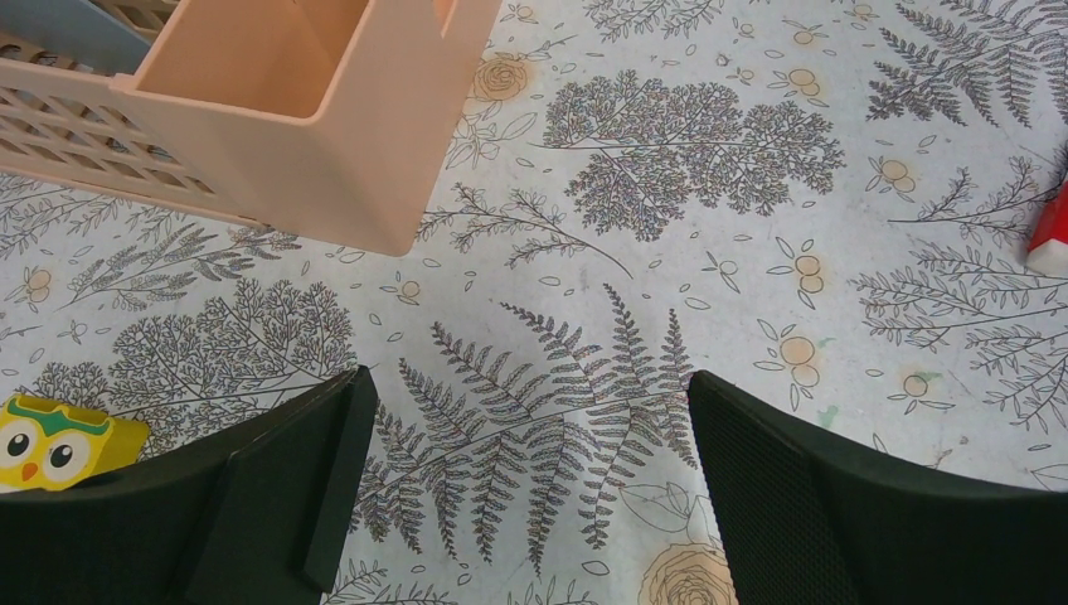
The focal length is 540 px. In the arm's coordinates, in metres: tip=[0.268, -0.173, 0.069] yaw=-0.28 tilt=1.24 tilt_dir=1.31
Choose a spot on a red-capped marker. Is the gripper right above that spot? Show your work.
Red-capped marker: at (1039, 257)
Spot straight below the gripper: (541, 414)
Offset right in the image: about 0.190 m
Offset up in the image: about 0.055 m
Image right, in the arm's axes = (cos(yaw), sin(yaw)) = (cos(-0.28), sin(-0.28)) = (0.961, -0.276)
Image up, in the arm's axes = (-sin(yaw), cos(yaw)) = (0.276, 0.961)
Move = offset right * image right + offset up * image up = 0.190 * (0.961, -0.276) + 0.055 * (0.276, 0.961) = (0.198, 0.000) m
Goal = tip + move = (0.268, -0.173) + (0.198, 0.000) = (0.466, -0.173) m
Length of the move = sqrt(0.198^2 + 0.000^2) = 0.198 m
Lined up (within 0.02 m)? 0.198 >= 0.02, so no
